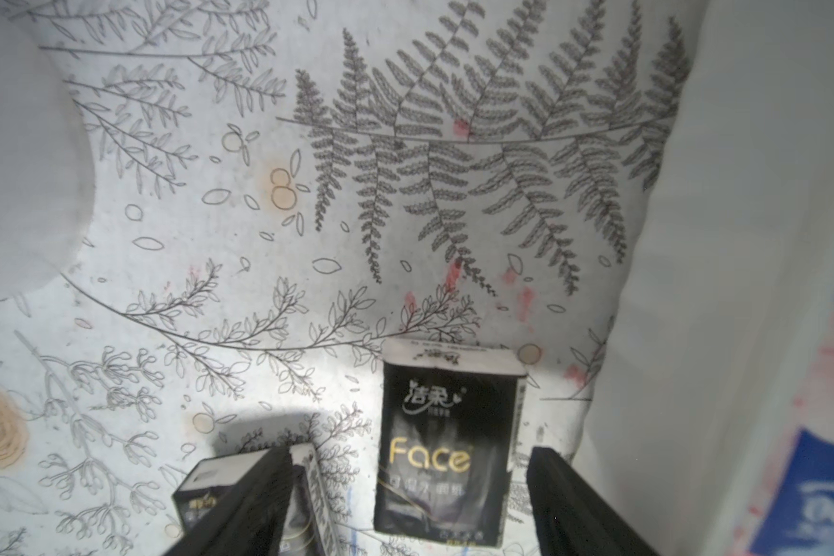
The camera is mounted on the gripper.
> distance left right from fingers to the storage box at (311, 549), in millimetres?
left: 37
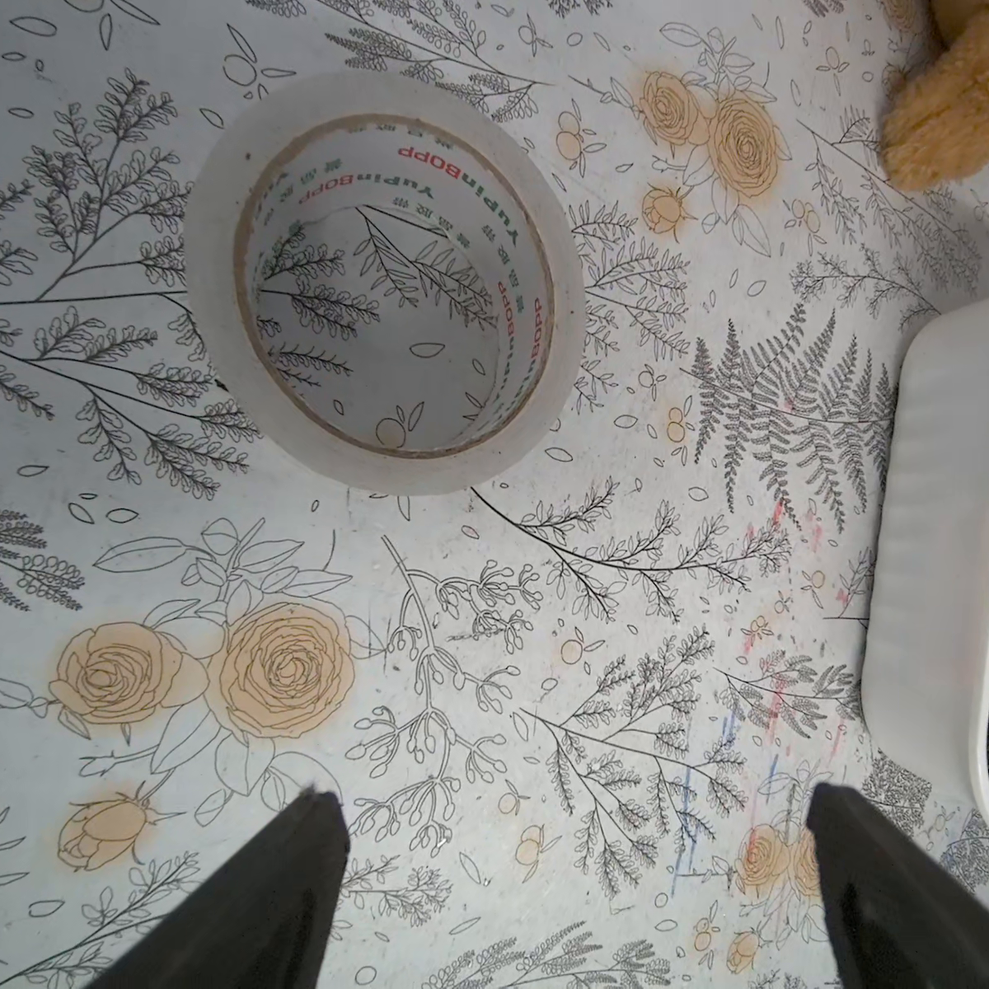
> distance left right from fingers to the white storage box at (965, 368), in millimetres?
right: 182
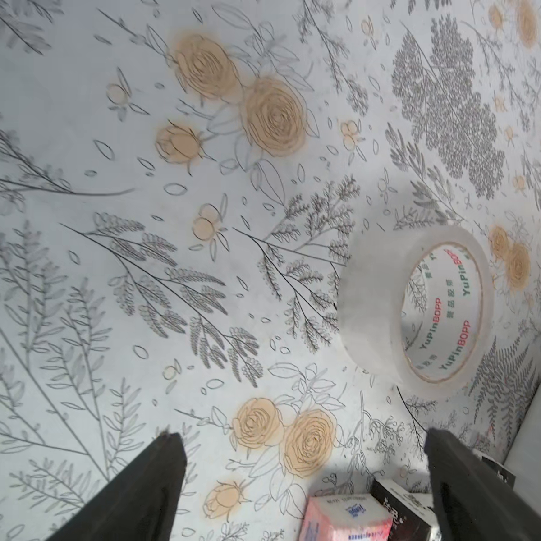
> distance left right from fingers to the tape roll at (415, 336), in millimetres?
right: 89
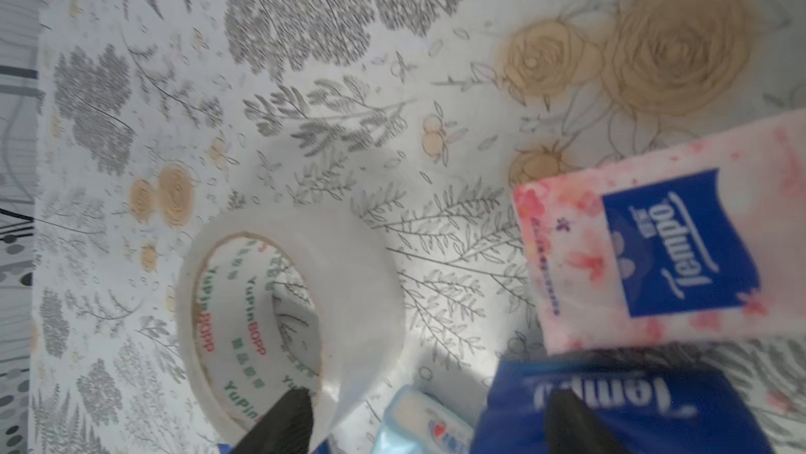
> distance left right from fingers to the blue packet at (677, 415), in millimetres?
right: 62
